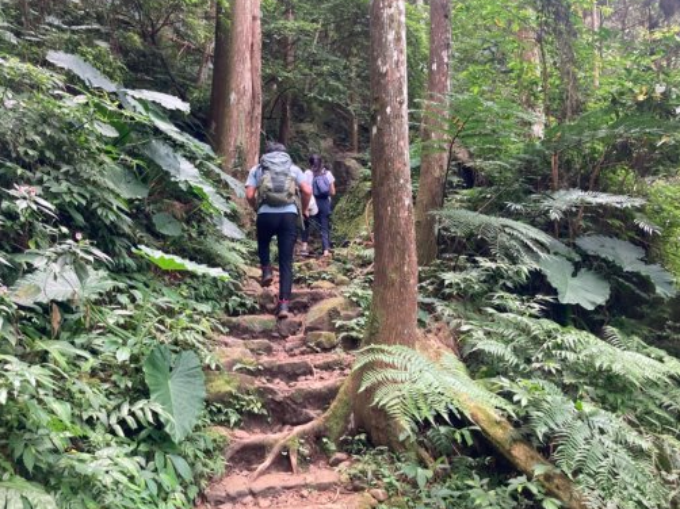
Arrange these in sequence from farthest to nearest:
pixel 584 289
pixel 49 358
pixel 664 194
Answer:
1. pixel 664 194
2. pixel 584 289
3. pixel 49 358

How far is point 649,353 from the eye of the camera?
520 cm

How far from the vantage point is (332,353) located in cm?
533

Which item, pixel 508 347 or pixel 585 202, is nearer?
pixel 508 347

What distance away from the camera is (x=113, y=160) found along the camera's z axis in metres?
5.44

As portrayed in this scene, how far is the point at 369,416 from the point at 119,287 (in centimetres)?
240

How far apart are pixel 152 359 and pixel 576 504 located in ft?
9.63

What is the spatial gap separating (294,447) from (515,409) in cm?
166

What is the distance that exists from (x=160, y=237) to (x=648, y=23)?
1629cm

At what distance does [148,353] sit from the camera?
3.75 metres

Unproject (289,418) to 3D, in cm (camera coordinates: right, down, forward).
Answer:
(-43, 140, 458)

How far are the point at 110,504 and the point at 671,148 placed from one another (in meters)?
7.33

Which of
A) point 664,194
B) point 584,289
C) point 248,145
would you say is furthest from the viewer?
point 248,145

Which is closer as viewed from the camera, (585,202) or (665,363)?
(665,363)

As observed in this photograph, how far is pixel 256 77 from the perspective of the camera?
373 inches

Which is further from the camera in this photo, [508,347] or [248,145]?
[248,145]

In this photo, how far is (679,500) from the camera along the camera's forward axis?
3.46 meters

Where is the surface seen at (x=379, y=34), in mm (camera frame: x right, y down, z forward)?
(317, -1756, 4260)

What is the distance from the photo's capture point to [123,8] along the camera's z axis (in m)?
8.85

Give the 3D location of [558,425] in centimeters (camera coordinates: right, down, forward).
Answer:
(144, 113, 364)

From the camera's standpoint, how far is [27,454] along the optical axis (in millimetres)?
2519

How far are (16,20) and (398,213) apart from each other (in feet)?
19.0

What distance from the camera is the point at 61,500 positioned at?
103 inches
